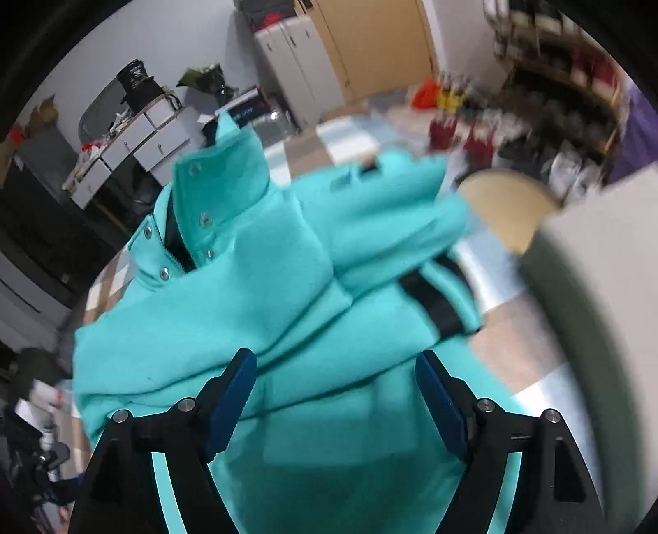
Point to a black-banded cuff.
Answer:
(435, 299)

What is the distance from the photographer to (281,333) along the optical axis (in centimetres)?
13.9

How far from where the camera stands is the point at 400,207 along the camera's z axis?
16.0 cm

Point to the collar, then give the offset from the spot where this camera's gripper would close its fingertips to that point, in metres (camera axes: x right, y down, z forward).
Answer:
[197,214], offset (-0.129, -0.102, 0.072)

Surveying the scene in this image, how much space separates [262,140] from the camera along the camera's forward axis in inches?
36.48

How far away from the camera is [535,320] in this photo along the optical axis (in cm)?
13.5

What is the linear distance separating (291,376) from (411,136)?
3.902 ft

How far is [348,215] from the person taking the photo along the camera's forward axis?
154 mm

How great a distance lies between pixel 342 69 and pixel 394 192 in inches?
68.92

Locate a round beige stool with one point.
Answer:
(506, 201)

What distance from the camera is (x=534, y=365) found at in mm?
121

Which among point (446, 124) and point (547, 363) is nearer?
point (547, 363)

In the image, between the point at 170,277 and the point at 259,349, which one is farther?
the point at 170,277

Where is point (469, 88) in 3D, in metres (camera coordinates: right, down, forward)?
(0.769, -1.152, 0.985)

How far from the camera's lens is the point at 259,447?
0.418ft

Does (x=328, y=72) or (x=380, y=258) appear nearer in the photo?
(x=380, y=258)

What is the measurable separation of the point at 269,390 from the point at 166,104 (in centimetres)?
147.6

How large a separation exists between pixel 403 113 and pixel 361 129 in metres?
1.148

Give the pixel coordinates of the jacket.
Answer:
(246, 311)

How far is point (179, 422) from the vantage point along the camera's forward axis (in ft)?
0.199

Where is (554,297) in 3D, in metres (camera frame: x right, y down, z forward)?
(0.148, 0.008, 0.125)
